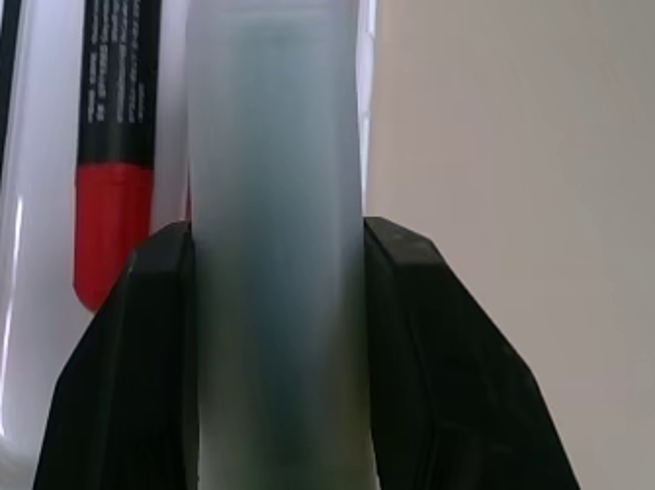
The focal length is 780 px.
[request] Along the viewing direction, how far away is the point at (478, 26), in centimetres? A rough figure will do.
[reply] 19 cm from the camera.
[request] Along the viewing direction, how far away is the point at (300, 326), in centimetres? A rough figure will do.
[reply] 11 cm from the camera.
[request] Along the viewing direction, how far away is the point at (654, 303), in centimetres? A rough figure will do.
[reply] 18 cm from the camera.
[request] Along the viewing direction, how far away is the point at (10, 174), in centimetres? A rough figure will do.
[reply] 17 cm from the camera.
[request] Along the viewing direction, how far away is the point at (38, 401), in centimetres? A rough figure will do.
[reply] 17 cm from the camera.
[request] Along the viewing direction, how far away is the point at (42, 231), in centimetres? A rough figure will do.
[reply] 17 cm from the camera.
